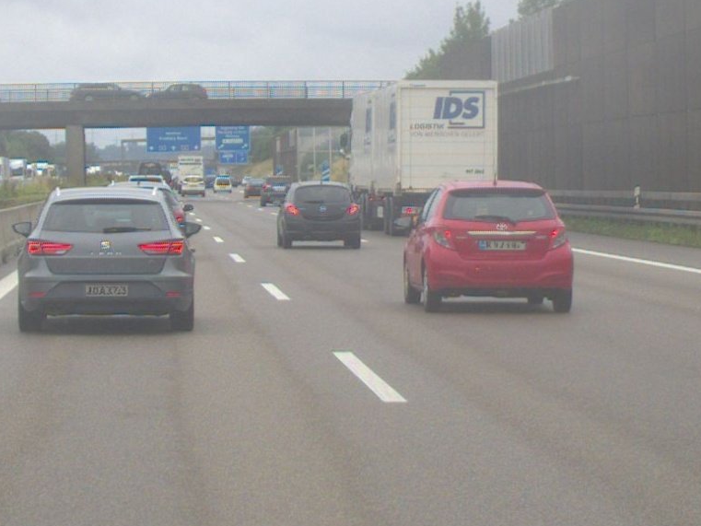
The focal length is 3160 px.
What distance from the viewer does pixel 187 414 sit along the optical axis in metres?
20.2

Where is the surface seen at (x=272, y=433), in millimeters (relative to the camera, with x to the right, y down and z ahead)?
(-462, 1004, 18746)

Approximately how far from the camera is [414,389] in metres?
22.6

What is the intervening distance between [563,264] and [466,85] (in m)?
45.3

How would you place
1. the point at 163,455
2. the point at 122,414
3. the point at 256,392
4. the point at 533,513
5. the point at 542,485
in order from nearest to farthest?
the point at 533,513, the point at 542,485, the point at 163,455, the point at 122,414, the point at 256,392

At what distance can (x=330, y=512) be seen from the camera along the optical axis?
569 inches

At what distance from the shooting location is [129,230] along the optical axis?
28971mm

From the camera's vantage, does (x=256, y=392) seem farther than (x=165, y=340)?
No

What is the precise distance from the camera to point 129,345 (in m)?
28.0

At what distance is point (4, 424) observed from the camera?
19.1 meters

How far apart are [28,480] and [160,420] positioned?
12.3ft

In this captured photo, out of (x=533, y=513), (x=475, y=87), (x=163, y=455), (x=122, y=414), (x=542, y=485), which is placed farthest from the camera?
(x=475, y=87)

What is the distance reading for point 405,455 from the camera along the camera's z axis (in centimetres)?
1734

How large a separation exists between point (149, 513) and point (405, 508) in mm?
1193

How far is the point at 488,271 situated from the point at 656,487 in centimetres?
1850

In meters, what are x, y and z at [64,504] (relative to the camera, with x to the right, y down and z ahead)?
(-1.30, 1.09, 14.33)

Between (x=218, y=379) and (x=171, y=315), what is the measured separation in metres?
5.42

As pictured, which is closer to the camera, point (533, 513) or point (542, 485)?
point (533, 513)

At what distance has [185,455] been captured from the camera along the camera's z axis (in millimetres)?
17226

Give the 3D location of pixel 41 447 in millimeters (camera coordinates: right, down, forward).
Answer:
(-1729, 1026, 17651)

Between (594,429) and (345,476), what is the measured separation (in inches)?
133

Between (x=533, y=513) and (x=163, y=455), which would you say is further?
(x=163, y=455)

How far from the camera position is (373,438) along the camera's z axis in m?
18.3
